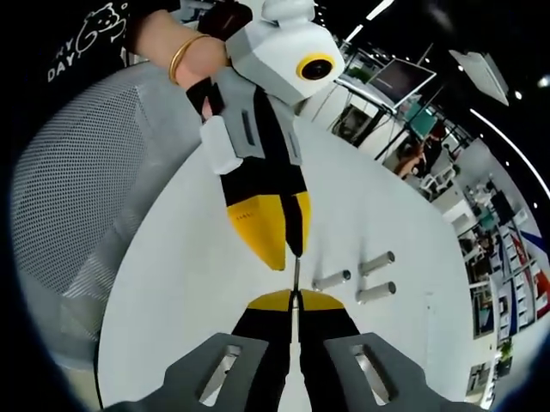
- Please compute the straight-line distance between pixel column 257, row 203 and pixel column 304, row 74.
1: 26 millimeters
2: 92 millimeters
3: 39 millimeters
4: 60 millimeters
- 2
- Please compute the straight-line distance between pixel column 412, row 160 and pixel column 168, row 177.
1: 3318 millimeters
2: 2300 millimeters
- 2
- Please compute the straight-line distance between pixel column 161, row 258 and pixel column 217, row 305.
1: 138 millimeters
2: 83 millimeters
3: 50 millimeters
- 2
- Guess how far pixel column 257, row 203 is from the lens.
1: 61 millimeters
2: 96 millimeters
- 2
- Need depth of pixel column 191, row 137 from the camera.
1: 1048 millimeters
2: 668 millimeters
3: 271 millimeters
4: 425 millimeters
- 3
